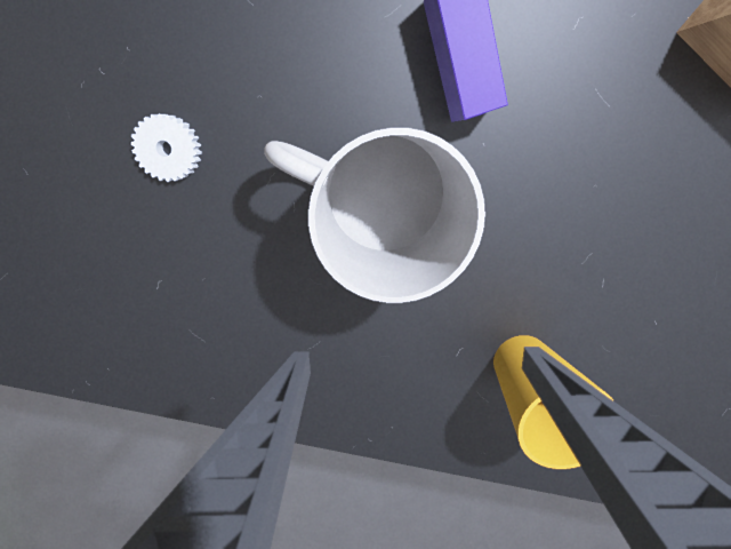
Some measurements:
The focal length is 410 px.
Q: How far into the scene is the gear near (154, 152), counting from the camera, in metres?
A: Approximately 0.285 metres.
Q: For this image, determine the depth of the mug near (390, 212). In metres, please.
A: Looks like 0.305 metres.
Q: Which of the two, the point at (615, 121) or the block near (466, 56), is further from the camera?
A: The point at (615, 121) is the more distant one.
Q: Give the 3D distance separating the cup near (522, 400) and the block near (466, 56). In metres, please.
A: Just about 0.217 metres.
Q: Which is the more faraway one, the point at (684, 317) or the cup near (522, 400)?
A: The more distant is the point at (684, 317).
